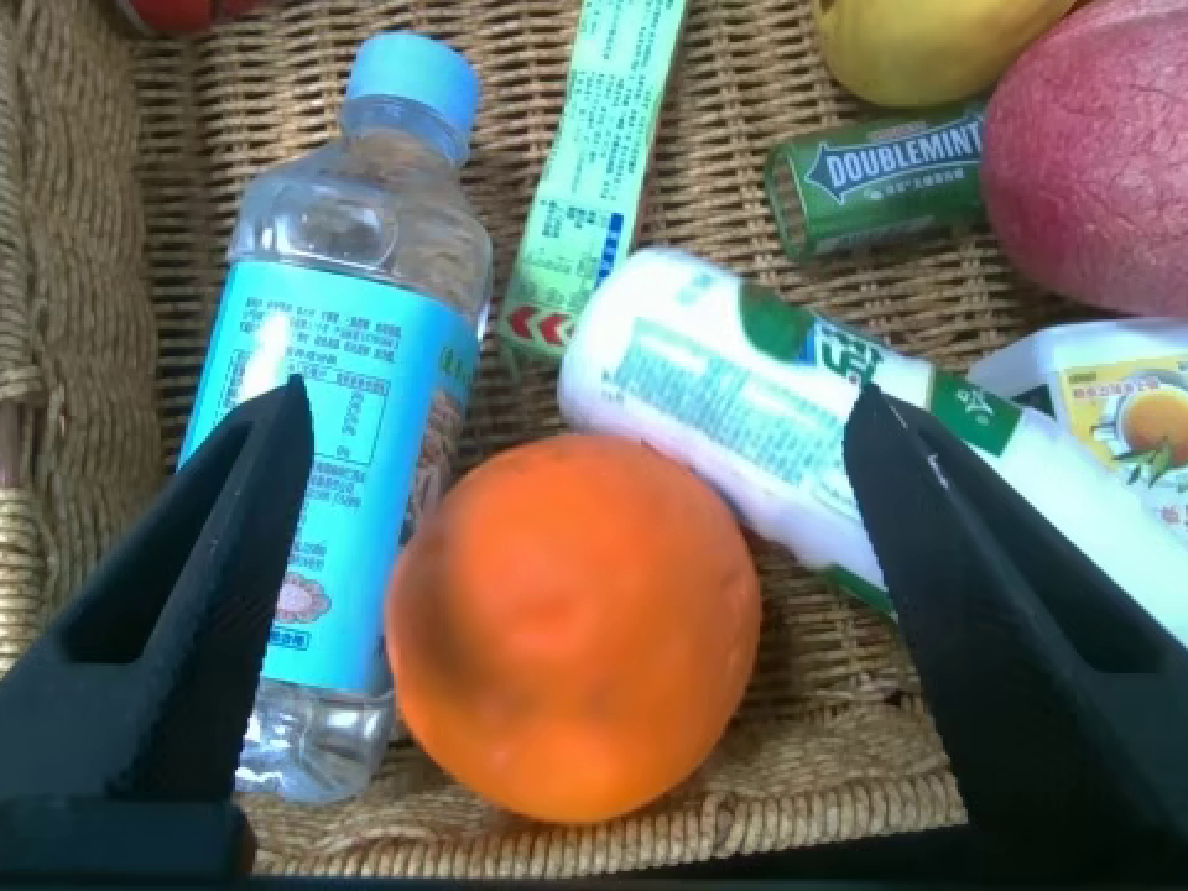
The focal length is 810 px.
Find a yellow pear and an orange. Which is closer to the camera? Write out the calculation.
Yellow pear: at (914, 50), depth ≈ 19.4 cm
Orange: at (575, 585), depth ≈ 14.5 cm
Depths: 14.5 < 19.4
Closer to the camera: orange
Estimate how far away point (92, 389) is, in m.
0.185
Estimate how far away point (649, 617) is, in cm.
14.7
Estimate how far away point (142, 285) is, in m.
0.218
